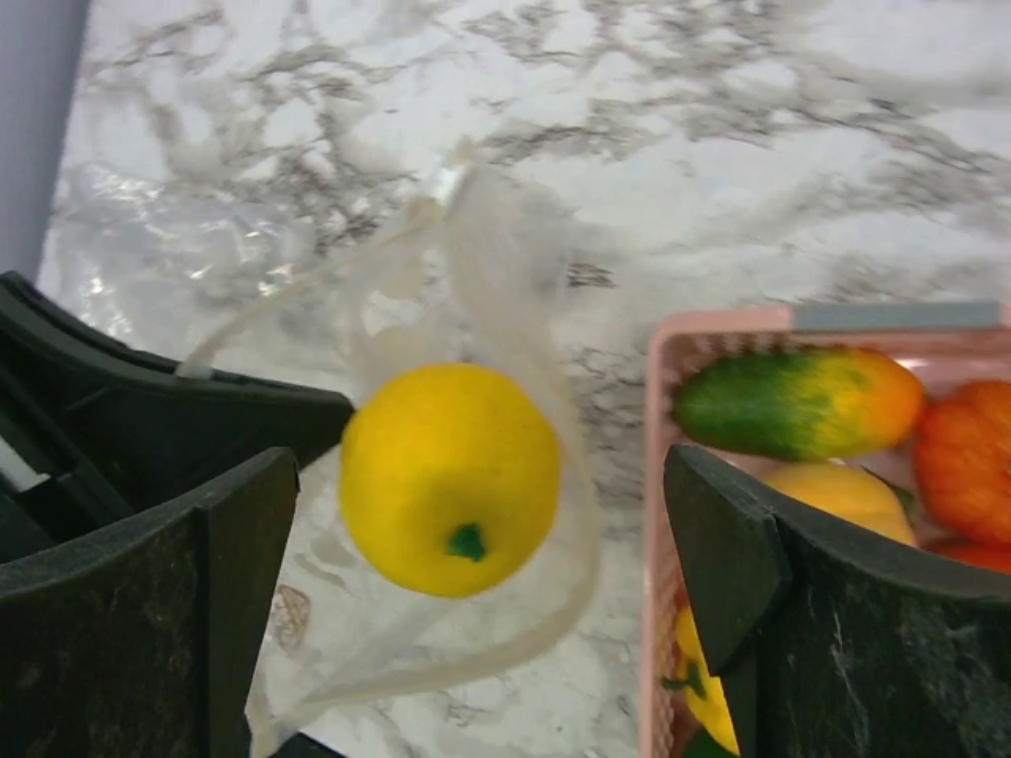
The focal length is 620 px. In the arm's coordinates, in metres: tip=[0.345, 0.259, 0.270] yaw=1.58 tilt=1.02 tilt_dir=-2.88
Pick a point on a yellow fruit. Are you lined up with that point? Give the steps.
Yellow fruit: pixel (452, 472)
Going straight down, the gripper lands at: (554, 452)
Gap right in the image ~ -0.024 m
Gap up in the image ~ -0.006 m
Image right, in the arm's axes = (cos(yaw), sin(yaw)) = (cos(1.58), sin(1.58)) = (-0.009, 1.000)
Image up, in the arm's axes = (-sin(yaw), cos(yaw)) = (-1.000, -0.009)
Move = gap right * image right + gap up * image up = -0.024 * (-0.009, 1.000) + (-0.006) * (-1.000, -0.009) = (0.006, -0.024) m
New position = tip + move = (0.345, 0.259) + (0.006, -0.024) = (0.351, 0.235) m
Length of the move = sqrt(0.006**2 + (-0.024)**2) = 0.025 m
Lined up (within 0.02 m)? 0.025 >= 0.02, so no
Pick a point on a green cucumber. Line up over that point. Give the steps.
Green cucumber: pixel (790, 405)
Going straight down, the gripper lands at: (554, 452)
Gap right in the image ~ 0.080 m
Gap up in the image ~ 0.019 m
Image right, in the arm's axes = (cos(yaw), sin(yaw)) = (cos(1.58), sin(1.58)) = (-0.009, 1.000)
Image up, in the arm's axes = (-sin(yaw), cos(yaw)) = (-1.000, -0.009)
Move = gap right * image right + gap up * image up = 0.080 * (-0.009, 1.000) + 0.019 * (-1.000, -0.009) = (-0.020, 0.080) m
New position = tip + move = (0.345, 0.259) + (-0.020, 0.080) = (0.325, 0.339) m
Length of the move = sqrt((-0.020)**2 + 0.080**2) = 0.082 m
Lined up before the move (within 0.02 m)? 0.082 >= 0.02, so no
